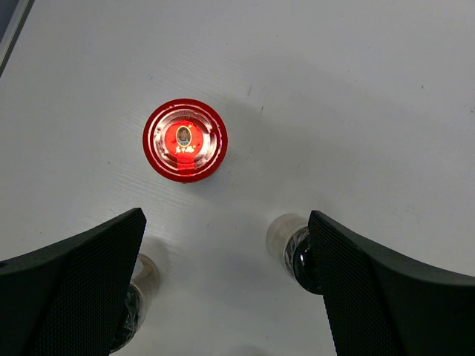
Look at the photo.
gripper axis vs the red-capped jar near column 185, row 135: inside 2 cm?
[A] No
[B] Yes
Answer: [A] No
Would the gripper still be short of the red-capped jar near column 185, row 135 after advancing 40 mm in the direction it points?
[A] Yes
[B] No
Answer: [A] Yes
